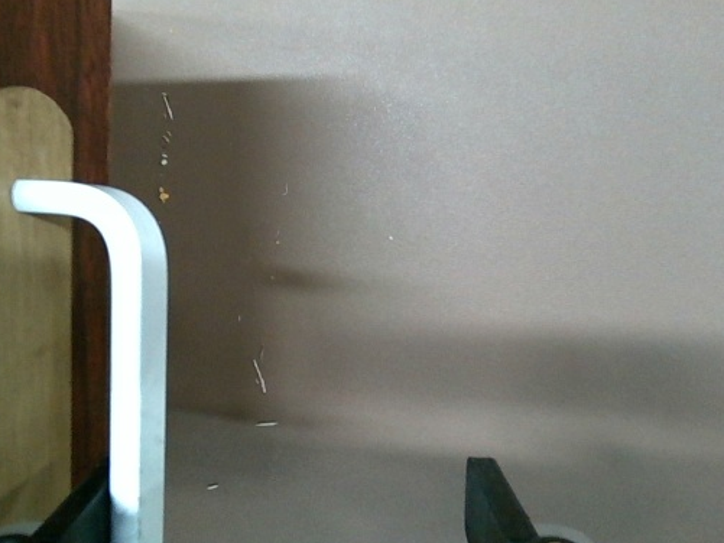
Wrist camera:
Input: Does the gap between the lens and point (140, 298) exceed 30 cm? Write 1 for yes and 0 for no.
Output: 0
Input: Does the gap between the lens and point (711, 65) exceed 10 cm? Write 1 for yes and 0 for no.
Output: 1
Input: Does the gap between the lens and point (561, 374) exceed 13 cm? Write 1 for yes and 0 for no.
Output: 1
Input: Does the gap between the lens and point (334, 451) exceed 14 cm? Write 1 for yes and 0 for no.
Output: 1
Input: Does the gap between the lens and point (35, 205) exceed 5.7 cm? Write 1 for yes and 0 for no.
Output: 1
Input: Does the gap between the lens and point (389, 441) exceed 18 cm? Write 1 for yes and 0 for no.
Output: 1
